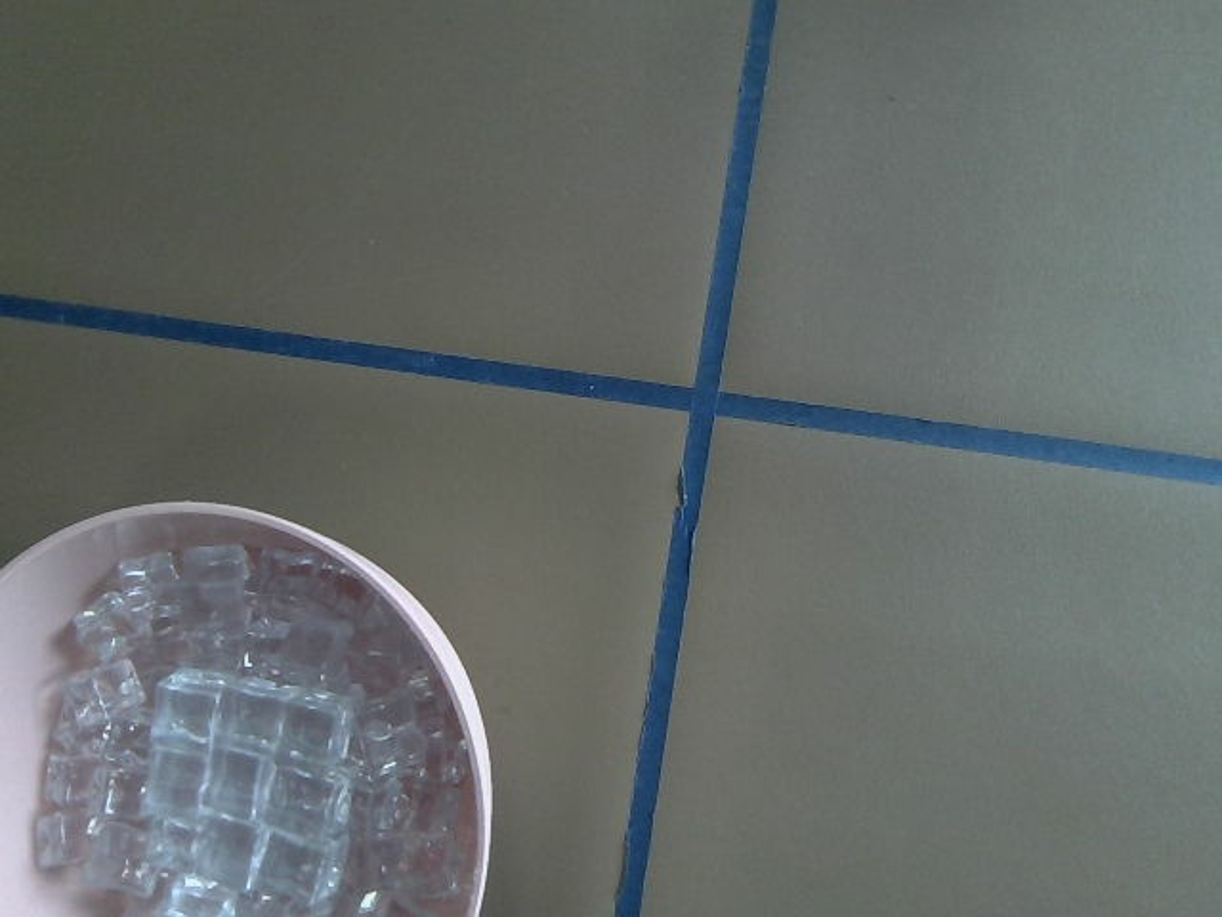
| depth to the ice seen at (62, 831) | 33.1 centimetres |
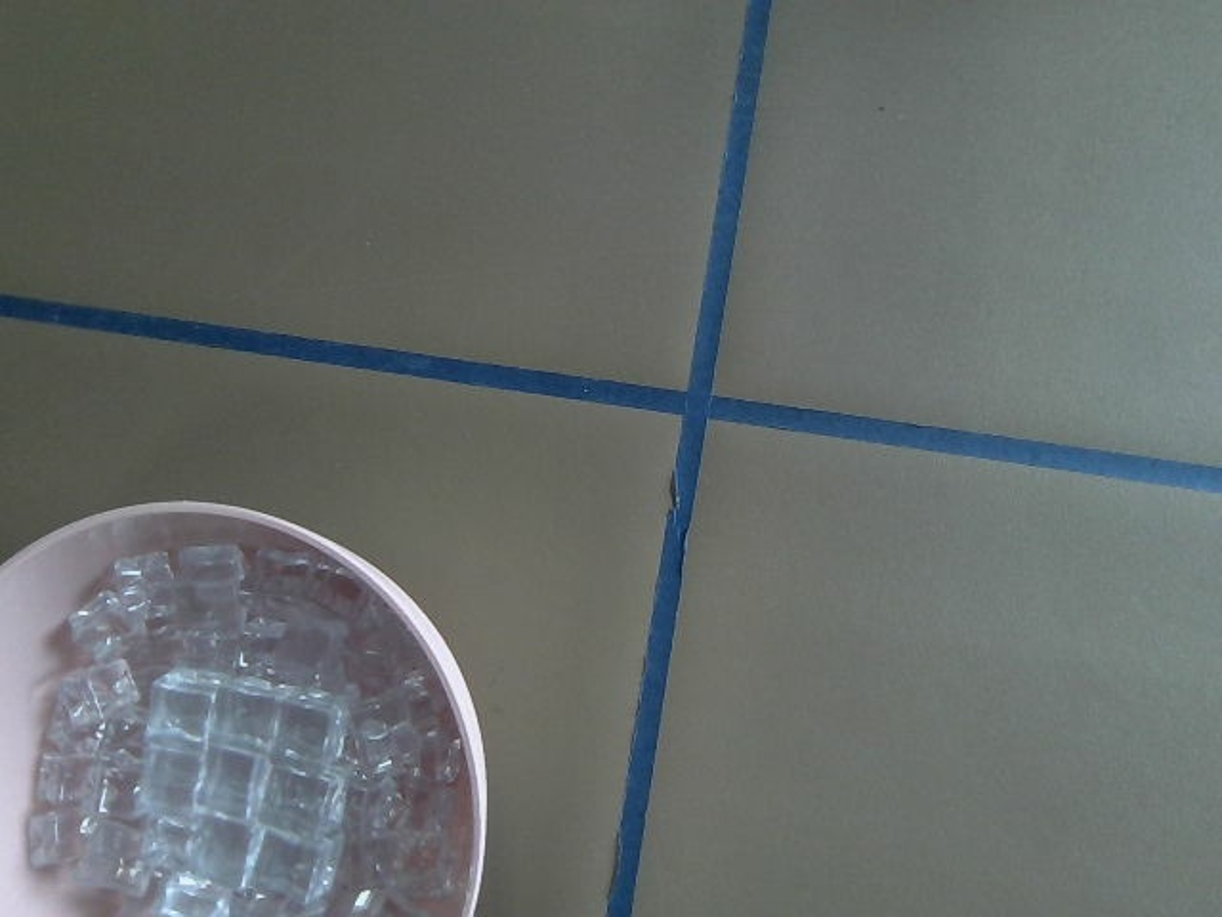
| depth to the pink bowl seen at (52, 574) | 30.8 centimetres |
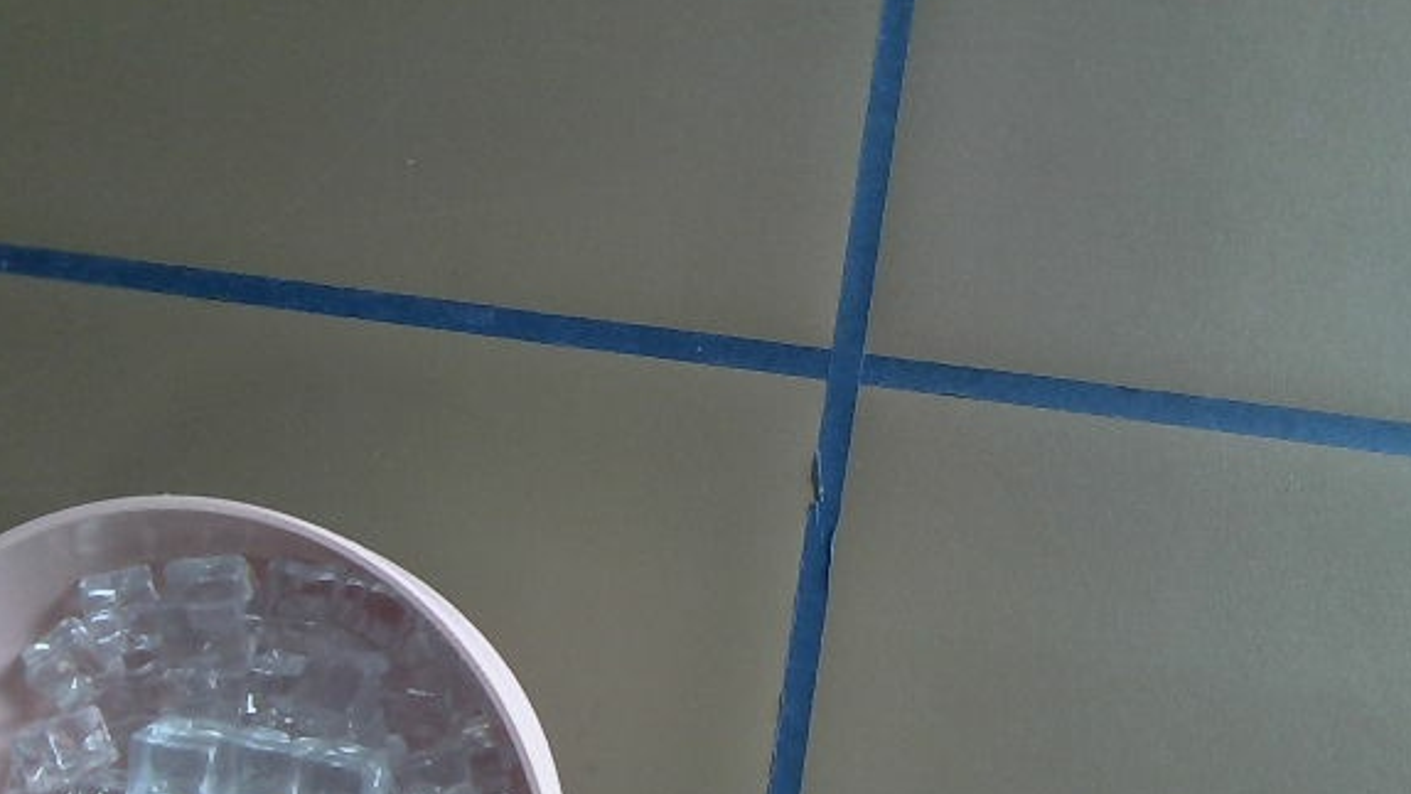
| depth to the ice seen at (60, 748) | 32.7 centimetres |
